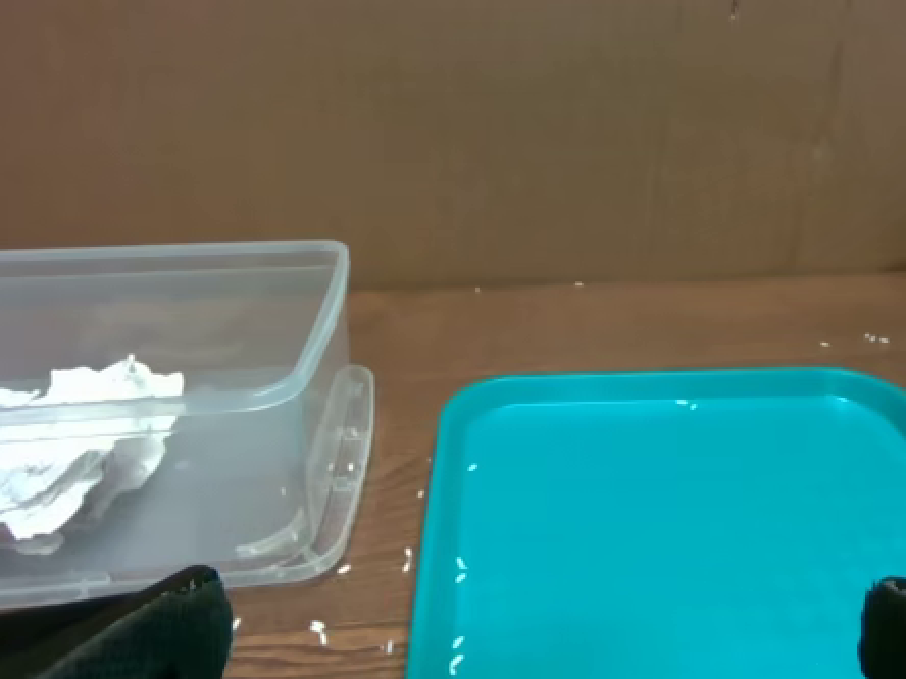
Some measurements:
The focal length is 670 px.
Q1. side-to-side offset of the tub seen at column 284, row 410 from fingertips
A1. left 10.5 centimetres

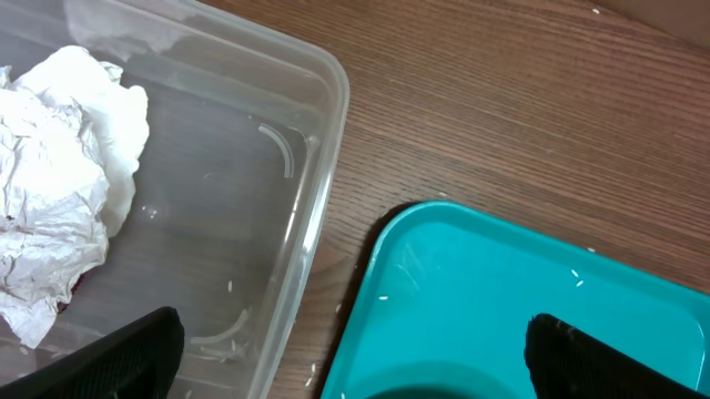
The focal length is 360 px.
Q2. side-to-side offset of the crumpled white tissue seen at column 61, row 222 from fingertips
A2. left 14.7 centimetres

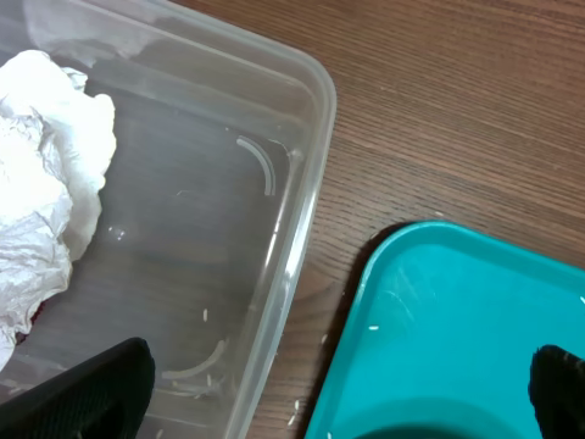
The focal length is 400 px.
Q3. side-to-side offset of the crumpled tissue seen at column 20, row 183 from fingertips
A3. left 14.4 centimetres

